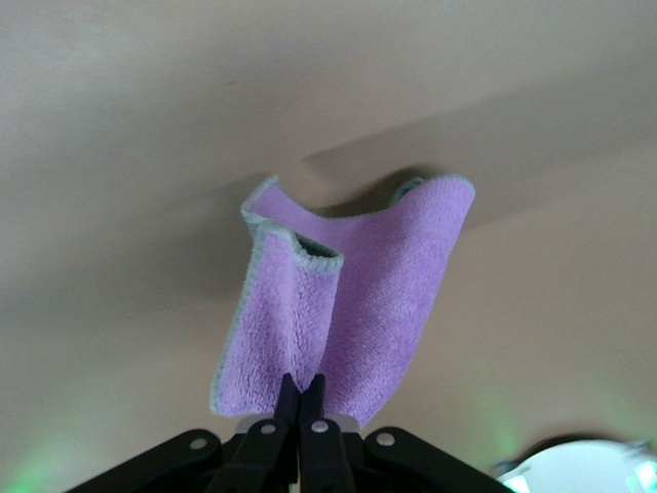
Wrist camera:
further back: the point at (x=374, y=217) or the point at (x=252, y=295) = The point at (x=374, y=217)
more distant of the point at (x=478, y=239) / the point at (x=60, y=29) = The point at (x=478, y=239)
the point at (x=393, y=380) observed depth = 16.4 centimetres
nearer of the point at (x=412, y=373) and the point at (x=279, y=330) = The point at (x=279, y=330)
